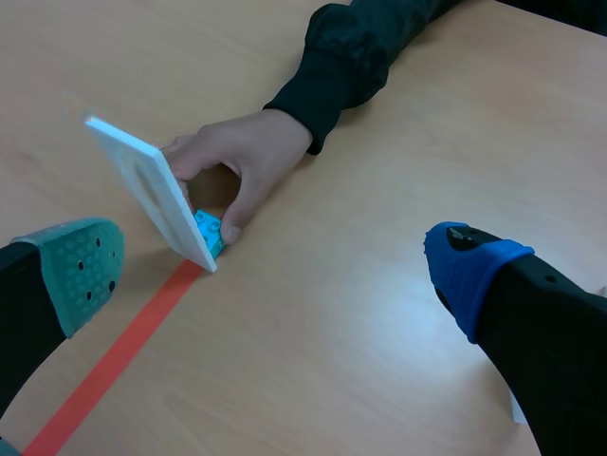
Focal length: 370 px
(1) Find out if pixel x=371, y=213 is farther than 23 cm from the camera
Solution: yes
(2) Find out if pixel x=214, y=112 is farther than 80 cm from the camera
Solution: no
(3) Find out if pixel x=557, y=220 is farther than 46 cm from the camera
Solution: no
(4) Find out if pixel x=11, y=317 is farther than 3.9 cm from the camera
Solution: yes
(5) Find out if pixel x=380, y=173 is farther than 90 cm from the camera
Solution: no
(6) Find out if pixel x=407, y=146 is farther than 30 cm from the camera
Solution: yes
